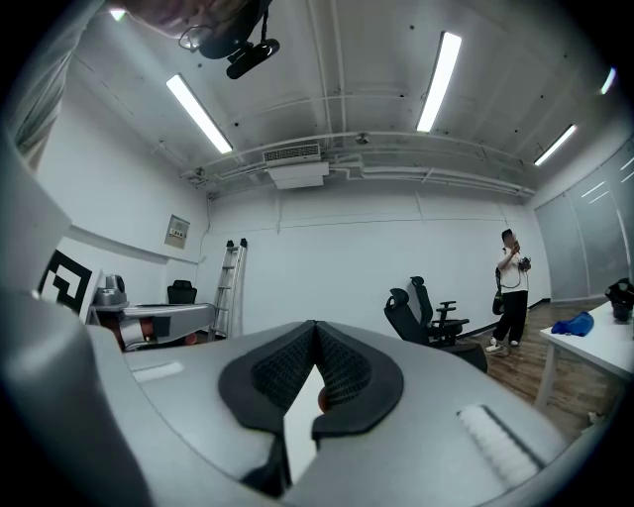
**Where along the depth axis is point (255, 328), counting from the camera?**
659.6 cm.

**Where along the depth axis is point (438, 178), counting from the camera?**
465.2 cm.

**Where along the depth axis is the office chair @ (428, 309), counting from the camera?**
433.3 cm.

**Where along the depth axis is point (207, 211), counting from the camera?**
860.1 cm.

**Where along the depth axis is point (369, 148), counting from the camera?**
511.9 cm.

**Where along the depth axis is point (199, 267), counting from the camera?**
804.4 cm.

